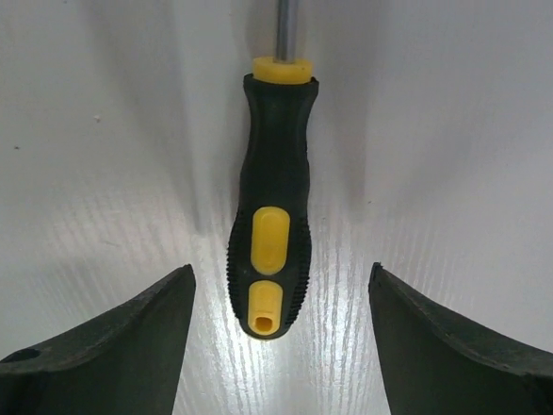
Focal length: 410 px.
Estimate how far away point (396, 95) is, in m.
0.131
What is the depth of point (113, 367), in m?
0.077
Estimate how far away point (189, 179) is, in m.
0.145
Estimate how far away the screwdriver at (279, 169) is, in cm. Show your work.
True span ≈ 2.1 cm
Edges: (241, 167), (308, 171)
Span in pixels = √((308 − 241)² + (171 − 167)²) = 67 px
Depth = focal length × true span ÷ span in pixels = 410 × 2.1 ÷ 67 = 12.9 cm
